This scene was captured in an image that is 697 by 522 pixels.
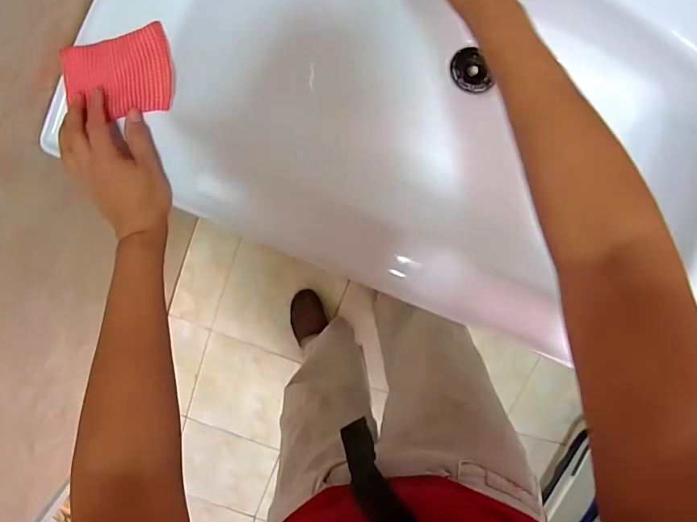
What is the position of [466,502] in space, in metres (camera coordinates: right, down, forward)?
(0.105, 0.219, 0.403)

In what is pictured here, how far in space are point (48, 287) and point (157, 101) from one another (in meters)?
0.32

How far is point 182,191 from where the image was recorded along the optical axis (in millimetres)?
455

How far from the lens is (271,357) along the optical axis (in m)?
1.35

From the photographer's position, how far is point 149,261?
41.5 cm

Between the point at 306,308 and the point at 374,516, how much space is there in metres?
0.90

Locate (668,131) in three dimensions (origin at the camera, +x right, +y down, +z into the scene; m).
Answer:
(0.376, -0.156, 0.485)

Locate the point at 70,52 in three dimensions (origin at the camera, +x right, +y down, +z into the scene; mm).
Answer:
(-284, -212, 415)

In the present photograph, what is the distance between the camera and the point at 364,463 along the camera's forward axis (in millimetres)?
426

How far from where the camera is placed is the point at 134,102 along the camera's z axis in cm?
42.8

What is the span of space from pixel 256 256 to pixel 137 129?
0.86 metres

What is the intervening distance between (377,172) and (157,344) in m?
0.29

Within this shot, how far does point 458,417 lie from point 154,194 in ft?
1.45

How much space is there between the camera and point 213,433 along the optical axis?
53.78 inches

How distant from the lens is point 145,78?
42.6 centimetres

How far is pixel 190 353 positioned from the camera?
128.4cm

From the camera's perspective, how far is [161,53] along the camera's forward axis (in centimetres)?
42.3
